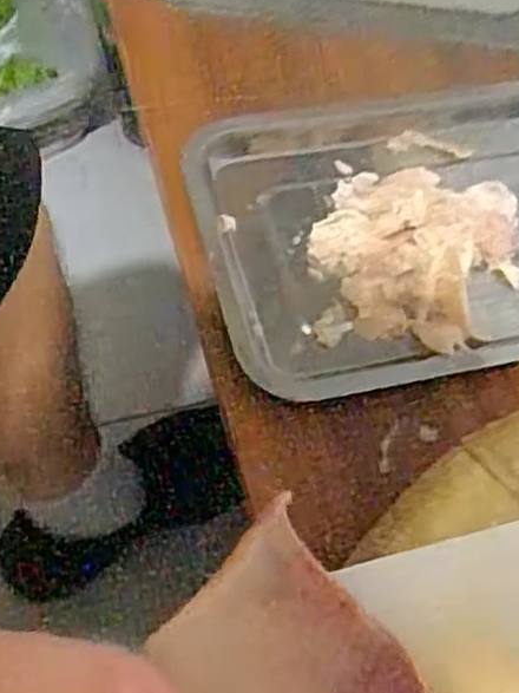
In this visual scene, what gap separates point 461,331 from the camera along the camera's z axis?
54.7cm

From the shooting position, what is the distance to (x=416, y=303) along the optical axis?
0.551 metres

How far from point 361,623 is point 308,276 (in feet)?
0.790

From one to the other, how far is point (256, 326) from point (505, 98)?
26.3 cm

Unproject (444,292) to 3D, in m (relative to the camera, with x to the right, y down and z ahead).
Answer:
(0.113, -0.034, 0.549)

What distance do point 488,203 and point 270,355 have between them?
178 millimetres

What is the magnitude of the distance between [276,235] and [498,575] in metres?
0.255

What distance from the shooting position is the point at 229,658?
369 millimetres

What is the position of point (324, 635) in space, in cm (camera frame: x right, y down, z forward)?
(2.7, 12.3, 38.3)

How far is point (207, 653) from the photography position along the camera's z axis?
14.35 inches

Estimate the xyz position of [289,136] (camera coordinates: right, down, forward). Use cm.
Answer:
(2.0, -14.5, 59.9)

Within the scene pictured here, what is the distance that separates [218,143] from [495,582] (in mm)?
329

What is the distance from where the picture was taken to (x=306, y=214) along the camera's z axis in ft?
1.913

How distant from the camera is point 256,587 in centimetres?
37.6

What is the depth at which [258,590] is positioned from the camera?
37.6cm

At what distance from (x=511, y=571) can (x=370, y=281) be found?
0.204 meters

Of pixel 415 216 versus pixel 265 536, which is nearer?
pixel 265 536

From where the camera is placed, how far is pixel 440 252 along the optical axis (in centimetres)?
55.3

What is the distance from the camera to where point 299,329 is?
548 mm
